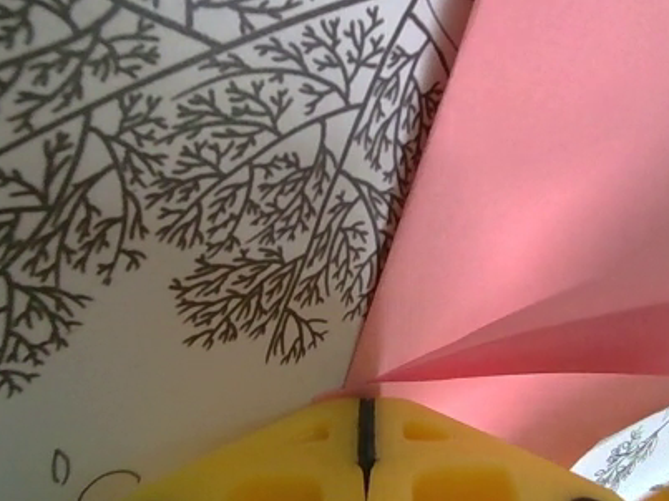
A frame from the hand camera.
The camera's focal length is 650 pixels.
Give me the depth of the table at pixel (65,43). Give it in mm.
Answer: 52 mm, roughly.
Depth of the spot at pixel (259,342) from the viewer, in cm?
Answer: I'd say 8.0 cm.
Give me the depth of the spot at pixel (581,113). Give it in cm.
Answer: Approximately 9.1 cm.
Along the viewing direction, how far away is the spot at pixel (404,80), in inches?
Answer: That's 2.8 in.
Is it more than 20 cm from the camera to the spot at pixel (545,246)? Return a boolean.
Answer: False
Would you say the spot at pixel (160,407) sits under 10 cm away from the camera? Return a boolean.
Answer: True
